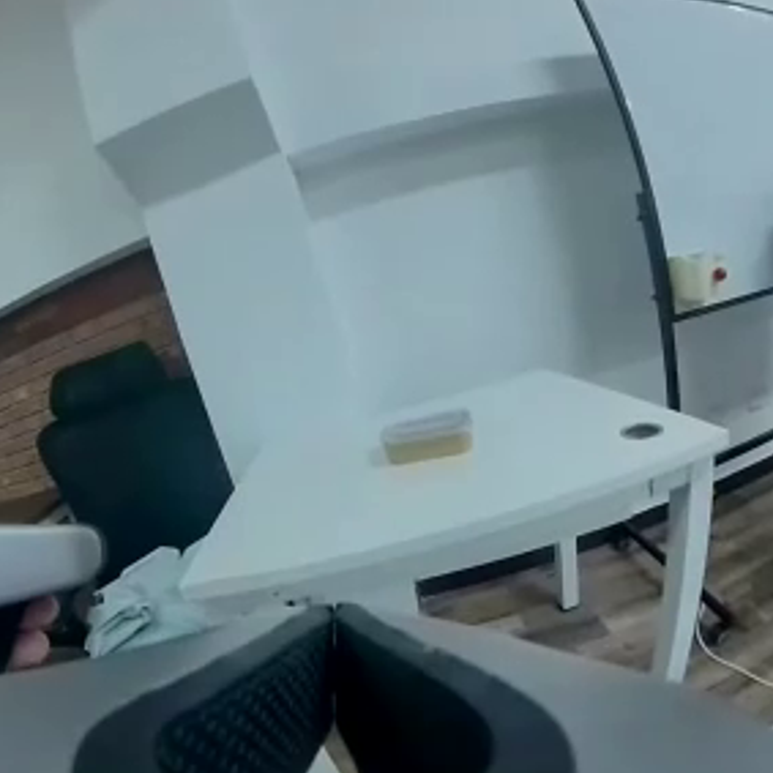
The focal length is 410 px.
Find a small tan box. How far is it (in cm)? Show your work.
Location: (427, 432)
Opposite edges: (384, 446), (470, 429)
Size in the image = sqrt((470 - 384)**2 + (446 - 429)**2) = 88 px
True size ~ 14.5 cm
Distance = focal length * true size / size in the image = 410 * 14.5 / 88 = 67.6 cm
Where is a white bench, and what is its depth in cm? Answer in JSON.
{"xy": [558, 468], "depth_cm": 52.1}
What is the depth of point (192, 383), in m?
1.164
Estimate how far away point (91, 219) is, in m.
1.017
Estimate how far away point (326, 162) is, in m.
1.052
